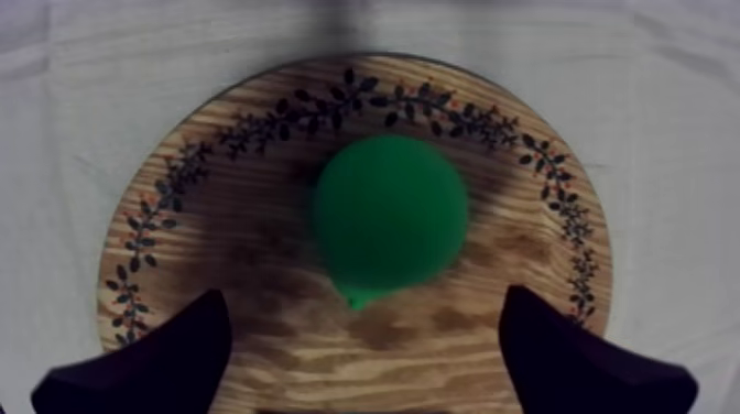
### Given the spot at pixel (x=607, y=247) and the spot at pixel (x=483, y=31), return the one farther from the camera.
Of the two, the spot at pixel (x=607, y=247) and the spot at pixel (x=483, y=31), the farther is the spot at pixel (x=607, y=247).

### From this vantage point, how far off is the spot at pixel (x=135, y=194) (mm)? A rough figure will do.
Along the camera's viewing axis, the spot at pixel (x=135, y=194) is 181 mm out.

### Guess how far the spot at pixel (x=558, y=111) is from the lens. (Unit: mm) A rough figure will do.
Seen from the camera, the spot at pixel (x=558, y=111) lies at a depth of 214 mm.

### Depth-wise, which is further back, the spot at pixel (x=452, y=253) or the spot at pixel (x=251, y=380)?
From the camera's viewpoint, the farther of the spot at pixel (x=452, y=253) and the spot at pixel (x=251, y=380) is the spot at pixel (x=251, y=380).

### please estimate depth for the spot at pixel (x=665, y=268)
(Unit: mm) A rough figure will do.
The distance from the camera to the spot at pixel (x=665, y=268) is 256 mm.

